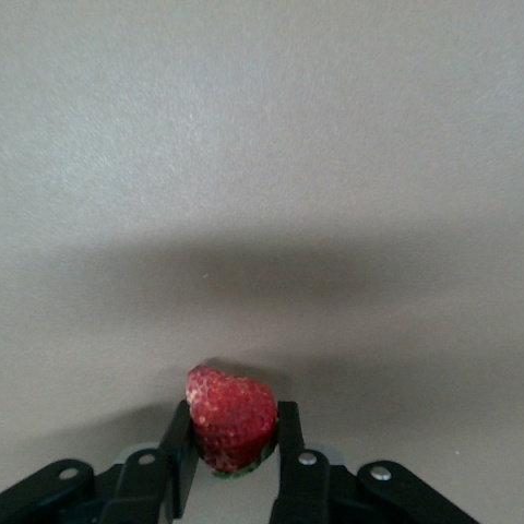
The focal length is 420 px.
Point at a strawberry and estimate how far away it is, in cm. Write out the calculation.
Location: (230, 418)
Edge pixels: (231, 374), (231, 475)
Size in pixels = 475 - 374 = 101 px
True size: about 3.2 cm
Distance = focal length * true size / size in pixels = 420 * 3.2 / 101 = 13.3 cm
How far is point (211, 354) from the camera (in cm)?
15.7
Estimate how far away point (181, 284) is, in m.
0.152
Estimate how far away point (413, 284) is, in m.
0.161
